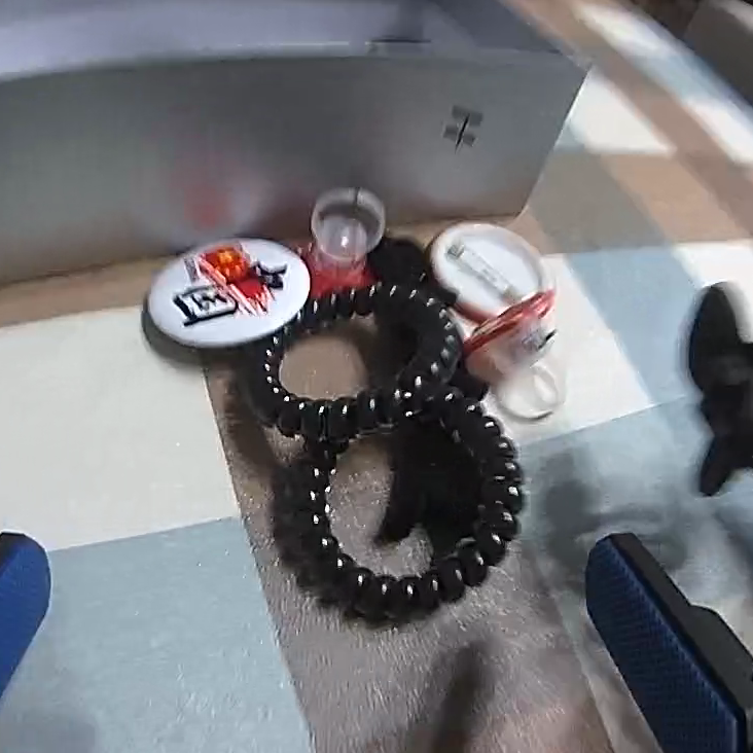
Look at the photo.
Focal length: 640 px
Judged by actual dimensions rather than image size, the smaller of the open silver box located at (255,155) and the white printed badge located at (226,289) is the white printed badge.
Moving the red-rimmed badge located at (489,271) over to the open silver box located at (255,155) requires a horizontal shift in the frame to the left.
Left/right direction to push the white printed badge located at (226,289) to the red-rimmed badge located at (489,271): right.
For the red-rimmed badge located at (489,271) versus the open silver box located at (255,155) in the camera frame, the vertical direction is down.
Vertical direction in the photo, the open silver box located at (255,155) to the white printed badge located at (226,289): down.
